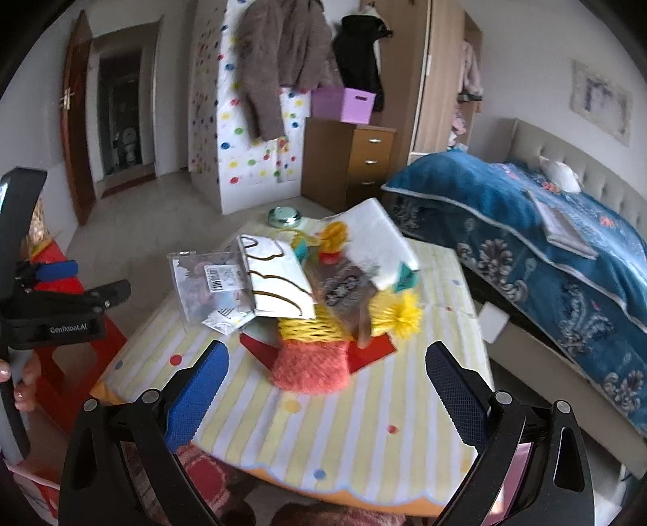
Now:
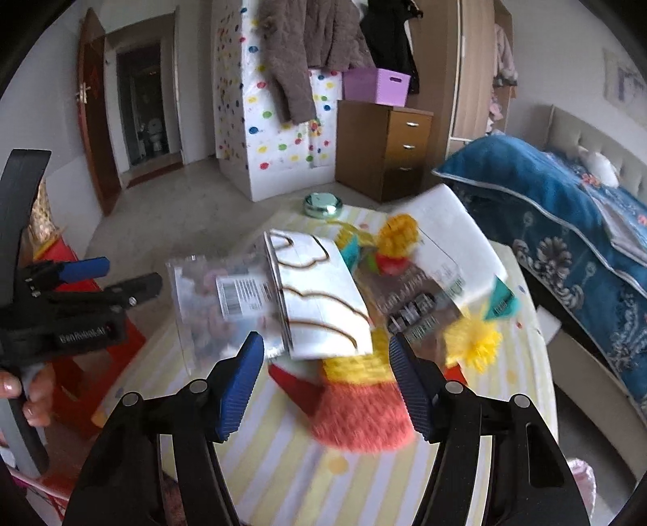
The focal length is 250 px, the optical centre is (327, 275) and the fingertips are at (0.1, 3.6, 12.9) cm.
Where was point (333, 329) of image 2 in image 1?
[285, 299]
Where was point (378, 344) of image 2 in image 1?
[320, 314]
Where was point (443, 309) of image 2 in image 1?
[365, 286]
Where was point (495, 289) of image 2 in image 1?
[401, 270]
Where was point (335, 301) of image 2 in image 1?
[287, 282]
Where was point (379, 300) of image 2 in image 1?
[320, 283]
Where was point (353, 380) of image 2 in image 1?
[300, 338]
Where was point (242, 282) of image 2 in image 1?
[222, 269]
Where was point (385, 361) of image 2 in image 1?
[325, 327]
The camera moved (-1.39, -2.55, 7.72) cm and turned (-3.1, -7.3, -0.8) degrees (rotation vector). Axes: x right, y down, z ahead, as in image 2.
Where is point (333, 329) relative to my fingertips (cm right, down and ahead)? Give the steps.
Same point in image 1: (285, 299)
Lens distortion: small
Corrected for the turn = (285, 299) rotated by (3.1, 7.3, 0.8) degrees = (317, 285)
Parallax in y = 285 − 329 = -44 px
Pixels from centre = 285 − 275 = 10 px
Depth = (focal length × move down − pixels from centre × move ahead) ÷ parallax = (250 × (-2.55) − 10 × 7.72) ÷ (-44) = (-637.5 − 77.2) ÷ (-44) = -714.7 ÷ (-44) = 16.2 cm
Right of the camera = (x − centre x) × depth ÷ focal length = (333 − 327) × 16.2 ÷ 250 = 0.4 cm
Down from the camera = (y − centre y) × depth ÷ focal length = (329 − 275) × 16.2 ÷ 250 = 3.5 cm
From the fingertips = (right, down, depth) − fingertips = (0.4, 3.5, 16.2) − (0.1, 3.6, 12.9) = (0.3, -0.1, 3.3) cm
Is that point where the fingertips would close? no
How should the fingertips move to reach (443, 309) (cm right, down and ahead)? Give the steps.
Same point in image 1: (365, 286)
Lens distortion: too large to triangulate
Estimated depth ≈ 16.2 cm
Right of the camera ≈ 8.2 cm
Down from the camera ≈ 2.4 cm
From the fingertips = (right, down, depth) − fingertips = (8.2, 2.4, 16.2) − (0.1, 3.6, 12.9) = (8.1, -1.2, 3.3) cm
Is that point where the fingertips would close? no
